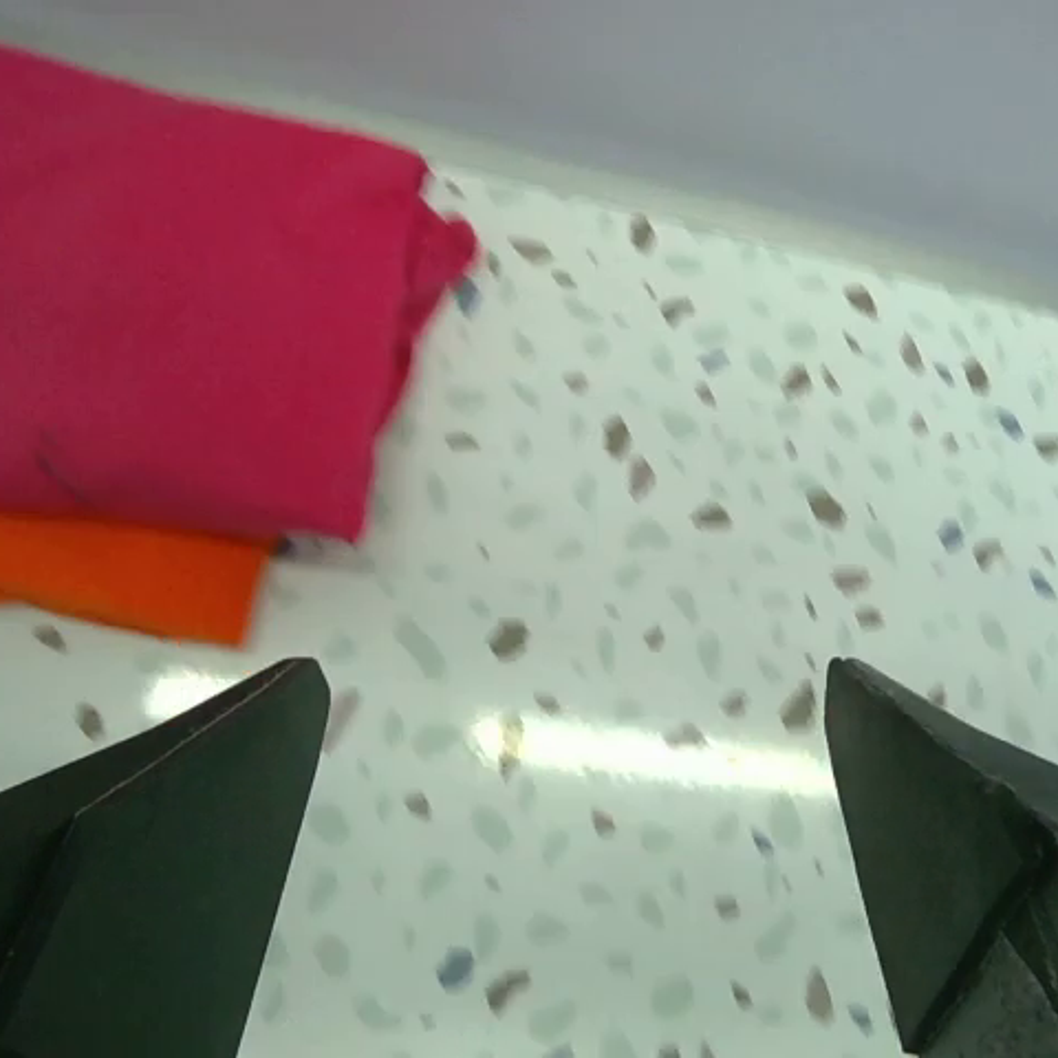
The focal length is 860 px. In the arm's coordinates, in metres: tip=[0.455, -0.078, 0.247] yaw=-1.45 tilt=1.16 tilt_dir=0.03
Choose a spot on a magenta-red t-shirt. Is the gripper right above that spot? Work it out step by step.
Magenta-red t-shirt: pixel (142, 309)
Going straight down, the gripper lands at: (479, 757)
Gap right in the image ≈ -0.145 m
Gap up in the image ≈ 0.167 m
Image right, in the arm's axes = (cos(yaw), sin(yaw)) = (cos(-1.45), sin(-1.45)) = (0.121, -0.993)
Image up, in the arm's axes = (-sin(yaw), cos(yaw)) = (0.993, 0.121)
Move = gap right × image right + gap up × image up = -0.145 × (0.121, -0.993) + 0.167 × (0.993, 0.121) = (0.148, 0.164) m
Target = tip + move = (0.455, -0.078) + (0.148, 0.164) = (0.603, 0.086) m
Length of the move = √(0.148² + 0.164²) = 0.221 m
Lined up (within 0.02 m)? 0.221 ≥ 0.02, so no
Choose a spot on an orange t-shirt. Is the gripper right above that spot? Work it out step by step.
Orange t-shirt: pixel (98, 574)
Going straight down, the gripper lands at: (479, 757)
Gap right in the image ≈ -0.152 m
Gap up in the image ≈ 0.065 m
Image right, in the arm's axes = (cos(yaw), sin(yaw)) = (cos(-1.45), sin(-1.45)) = (0.121, -0.993)
Image up, in the arm's axes = (-sin(yaw), cos(yaw)) = (0.993, 0.121)
Move = gap right × image right + gap up × image up = -0.152 × (0.121, -0.993) + 0.065 × (0.993, 0.121) = (0.046, 0.159) m
Target = tip + move = (0.455, -0.078) + (0.046, 0.159) = (0.501, 0.081) m
Length of the move = √(0.046² + 0.159²) = 0.166 m
Lined up (within 0.02 m)? 0.166 ≥ 0.02, so no
